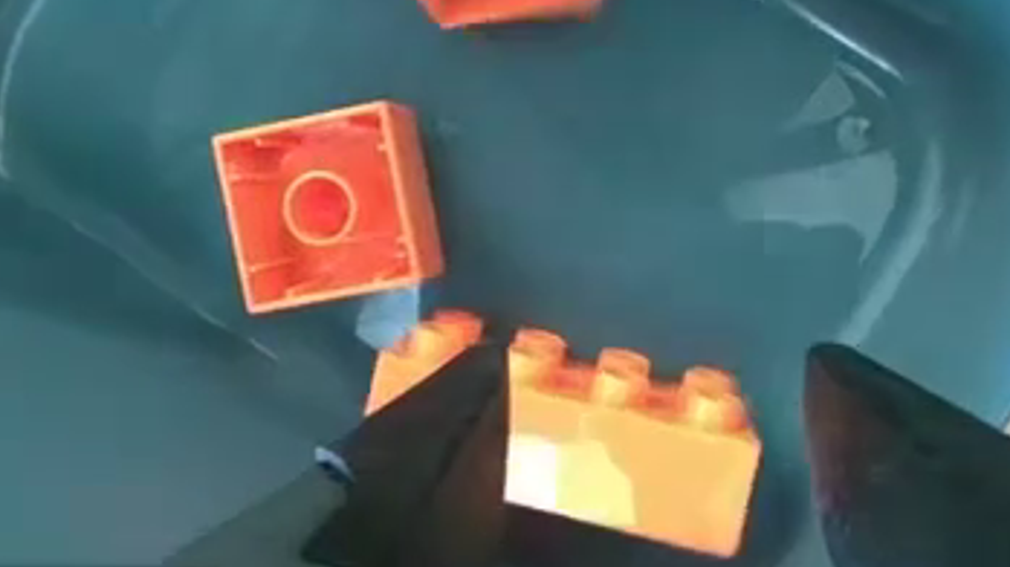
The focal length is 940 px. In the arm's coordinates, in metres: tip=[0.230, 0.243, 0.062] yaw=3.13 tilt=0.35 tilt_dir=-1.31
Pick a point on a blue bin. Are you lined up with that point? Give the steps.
Blue bin: pixel (921, 128)
Going straight down, the gripper lands at: (677, 322)
Error right in the image ≈ 0.046 m
Error up in the image ≈ 0.037 m
Image right, in the arm's axes = (cos(yaw), sin(yaw)) = (cos(3.13), sin(3.13)) = (-1.000, 0.012)
Image up, in the arm's axes = (-sin(yaw), cos(yaw)) = (-0.012, -1.000)
Move = error right * image right + error up * image up = 0.046 * (-1.000, 0.012) + 0.037 * (-0.012, -1.000) = (-0.046, -0.036) m
Goal = tip + move = (0.230, 0.243) + (-0.046, -0.036) = (0.184, 0.207) m
Length of the move = sqrt((-0.046)^2 + (-0.036)^2) = 0.058 m
Lined up (within 0.02 m)? 0.058 >= 0.02, so no
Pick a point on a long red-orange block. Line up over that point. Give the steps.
Long red-orange block: pixel (632, 449)
Going straight down, the gripper lands at: (677, 322)
Error right in the image ≈ -0.008 m
Error up in the image ≈ -0.017 m
Image right, in the arm's axes = (cos(yaw), sin(yaw)) = (cos(3.13), sin(3.13)) = (-1.000, 0.012)
Image up, in the arm's axes = (-sin(yaw), cos(yaw)) = (-0.012, -1.000)
Move = error right * image right + error up * image up = -0.008 * (-1.000, 0.012) + (-0.017) * (-0.012, -1.000) = (0.008, 0.017) m
Goal = tip + move = (0.230, 0.243) + (0.008, 0.017) = (0.238, 0.260) m
Length of the move = sqrt(0.008^2 + 0.017^2) = 0.019 m
Lined up before the move (within 0.02 m)? 0.019 < 0.02, so yes
